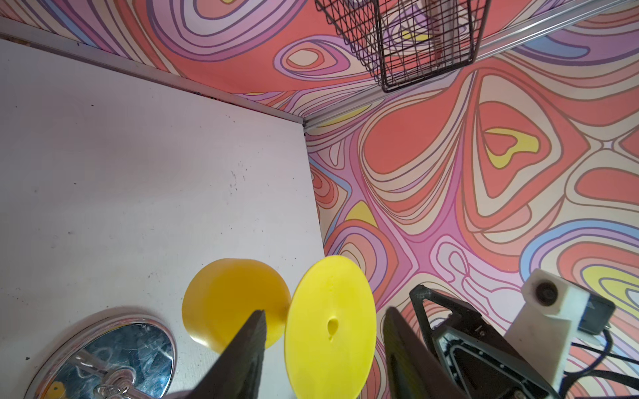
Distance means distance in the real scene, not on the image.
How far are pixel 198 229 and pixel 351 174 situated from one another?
486mm

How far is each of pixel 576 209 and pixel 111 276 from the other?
0.851 metres

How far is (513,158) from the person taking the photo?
518 millimetres

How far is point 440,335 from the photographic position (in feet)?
0.580

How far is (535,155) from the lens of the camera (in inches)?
19.57

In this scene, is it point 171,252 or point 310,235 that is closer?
point 171,252

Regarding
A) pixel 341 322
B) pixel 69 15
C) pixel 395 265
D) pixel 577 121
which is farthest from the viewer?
pixel 395 265

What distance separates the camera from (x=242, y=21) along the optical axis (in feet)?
1.181

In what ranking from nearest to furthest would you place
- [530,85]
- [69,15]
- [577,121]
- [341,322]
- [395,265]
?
[341,322] < [69,15] < [577,121] < [530,85] < [395,265]

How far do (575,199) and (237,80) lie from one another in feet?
2.529

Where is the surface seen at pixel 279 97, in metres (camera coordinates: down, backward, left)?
(-0.266, -0.623, 0.112)

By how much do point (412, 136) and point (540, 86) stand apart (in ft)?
0.910

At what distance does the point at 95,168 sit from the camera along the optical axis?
0.314m

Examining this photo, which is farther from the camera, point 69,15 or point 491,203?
point 491,203

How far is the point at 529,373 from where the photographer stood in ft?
0.542

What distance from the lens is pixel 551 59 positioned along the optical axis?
474 mm

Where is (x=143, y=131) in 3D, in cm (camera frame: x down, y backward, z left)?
(-10.5, -36.8, 28.8)

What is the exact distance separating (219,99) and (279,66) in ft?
0.509

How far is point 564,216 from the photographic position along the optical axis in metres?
0.480

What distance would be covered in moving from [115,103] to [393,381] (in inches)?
18.49

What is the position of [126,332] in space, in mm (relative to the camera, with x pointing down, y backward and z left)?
(168, -309, 263)

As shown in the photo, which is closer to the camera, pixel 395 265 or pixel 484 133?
pixel 484 133

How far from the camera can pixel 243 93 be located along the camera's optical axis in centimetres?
55.8
